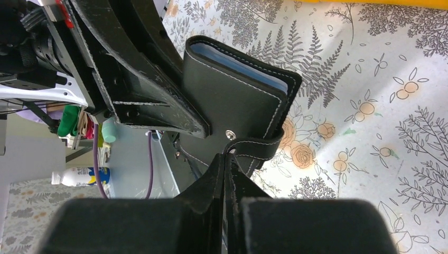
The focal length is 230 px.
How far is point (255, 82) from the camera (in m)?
0.128
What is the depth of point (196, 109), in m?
0.168
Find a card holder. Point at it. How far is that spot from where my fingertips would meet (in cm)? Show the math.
Where the fingertips would meet: pixel (224, 157), depth ≈ 14.9 cm
Card holder: pixel (240, 91), depth ≈ 13.5 cm
Forward = object depth − fingertip depth = 13.5 − 14.9 = -1.4 cm
Right of the fingertips ≈ 0.9 cm
Down from the fingertips ≈ -4.1 cm
Distance = √(forward² + right² + down²) = √((-1.4)² + 0.9² + (-4.1)²) = 4.4 cm
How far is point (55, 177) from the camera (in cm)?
69.9
